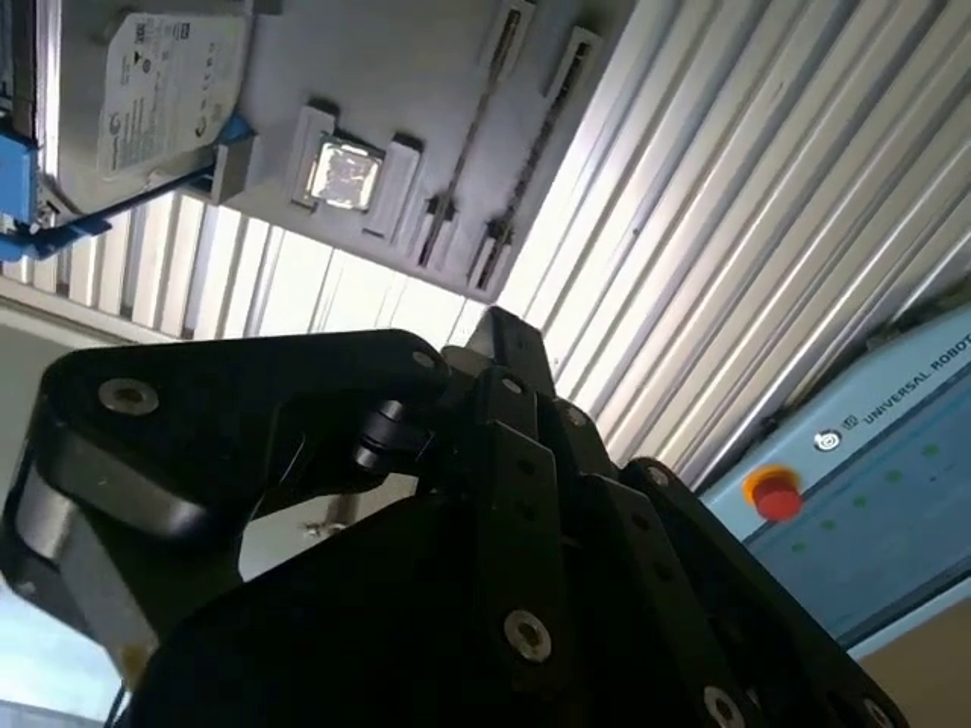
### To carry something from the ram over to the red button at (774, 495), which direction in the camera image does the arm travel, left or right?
Right.

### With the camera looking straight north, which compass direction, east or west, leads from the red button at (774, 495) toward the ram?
West.

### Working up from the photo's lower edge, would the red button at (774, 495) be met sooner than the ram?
Yes.

